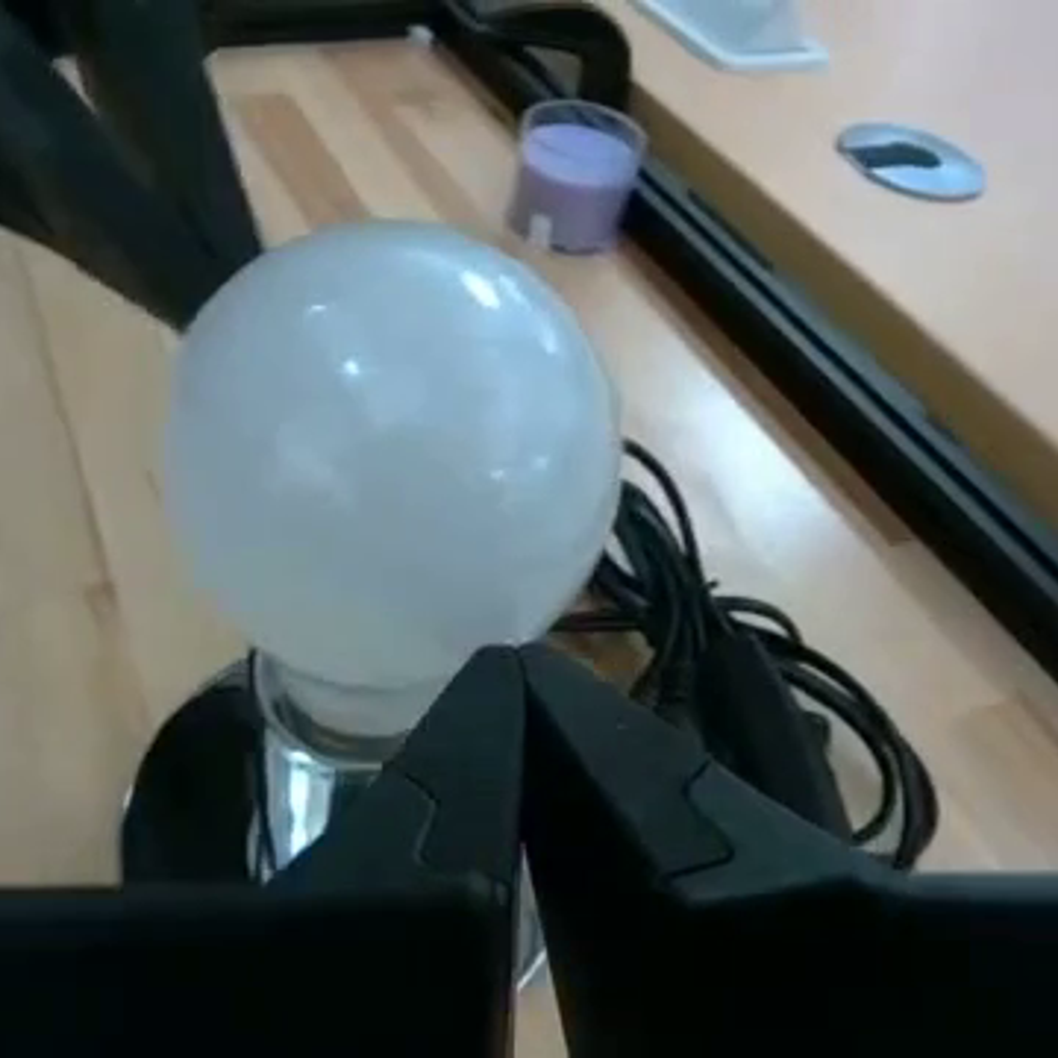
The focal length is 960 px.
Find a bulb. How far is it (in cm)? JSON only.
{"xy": [389, 427], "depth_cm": 11.7}
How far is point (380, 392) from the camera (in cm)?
11.7
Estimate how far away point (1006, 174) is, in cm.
47.8
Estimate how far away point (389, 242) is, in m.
0.13
